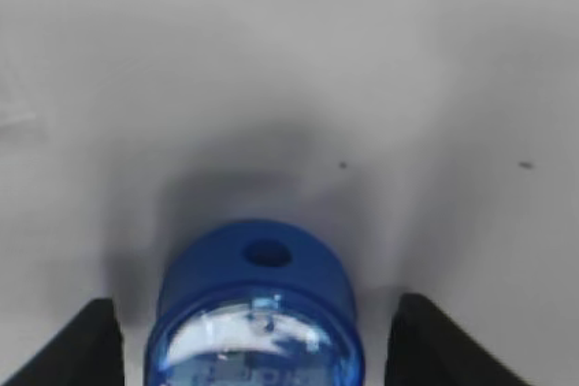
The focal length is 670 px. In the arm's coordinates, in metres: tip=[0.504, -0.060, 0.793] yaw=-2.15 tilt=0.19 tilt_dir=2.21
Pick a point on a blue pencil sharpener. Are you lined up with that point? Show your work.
Blue pencil sharpener: at (255, 338)
Spot straight below the gripper: (251, 318)
Offset right in the picture ≈ 0.002 m
Offset up in the picture ≈ 0.008 m (as if seen from straight overhead; perspective puts the point's pixel below the landing spot)
Picture right, in the arm's axes = (cos(yaw), sin(yaw)) = (cos(-2.15), sin(-2.15)) = (-0.547, -0.837)
Picture up, in the arm's axes = (-sin(yaw), cos(yaw)) = (0.837, -0.547)
Move = offset right × picture right + offset up × picture up = 0.002 × (-0.547, -0.837) + 0.008 × (0.837, -0.547) = (0.006, -0.006) m
Goal = tip + move = (0.504, -0.060) + (0.006, -0.006) = (0.510, -0.066) m
Distance to move = √(0.006² + (-0.006)²) = 0.008 m
Lined up (within 0.02 m)? 0.008 < 0.02, so yes
